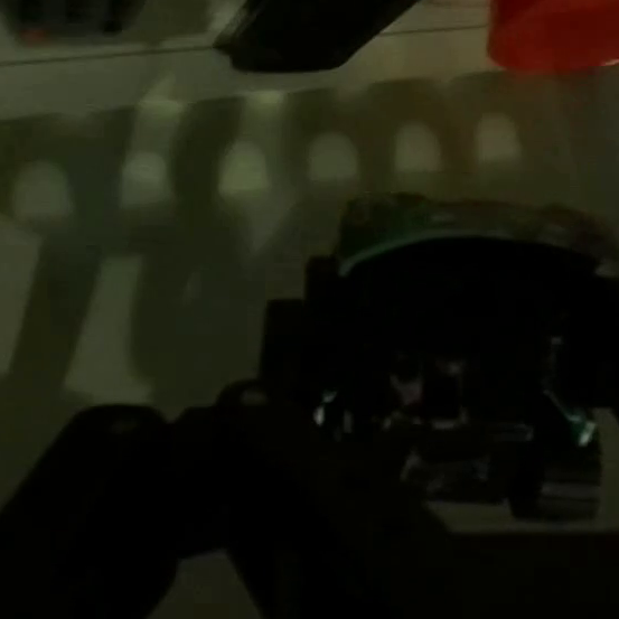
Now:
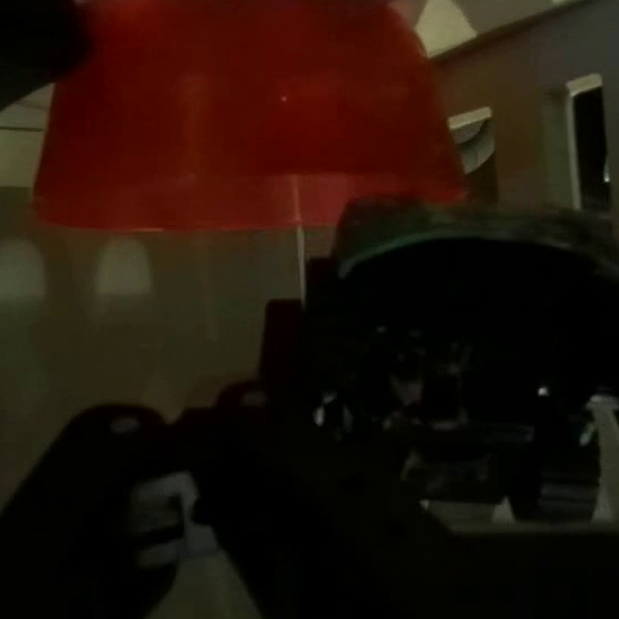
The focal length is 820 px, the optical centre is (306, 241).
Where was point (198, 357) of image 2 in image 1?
[569, 208]
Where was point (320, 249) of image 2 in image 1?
out of view
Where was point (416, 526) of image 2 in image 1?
on the gripper
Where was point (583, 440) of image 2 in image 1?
on the gripper
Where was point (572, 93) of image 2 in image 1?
out of view
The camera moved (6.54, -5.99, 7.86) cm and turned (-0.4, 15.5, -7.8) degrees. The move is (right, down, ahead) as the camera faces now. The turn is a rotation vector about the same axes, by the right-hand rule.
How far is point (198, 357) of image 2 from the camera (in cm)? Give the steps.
In image 1: (569, 208)
Lens distortion: small
Without the rotation = (569, 208) rotated by (0.4, -15.5, 7.8) degrees = (342, 224)
Parallax in x = 342 - 198 = 144 px
Pixels from centre = 342 - 306 = 36 px
Depth = (focal length × move right - pixels from centre × move ahead) / parallax = (820 × 6.54 - 36 × 7.86) / 144 = (5362.8 - 282.96) / 144 = 5079.84 / 144 = 35.3 cm
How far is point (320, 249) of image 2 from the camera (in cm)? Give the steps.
In image 1: out of view, so can't triangulate
Estimated depth ≈ 33.7 cm
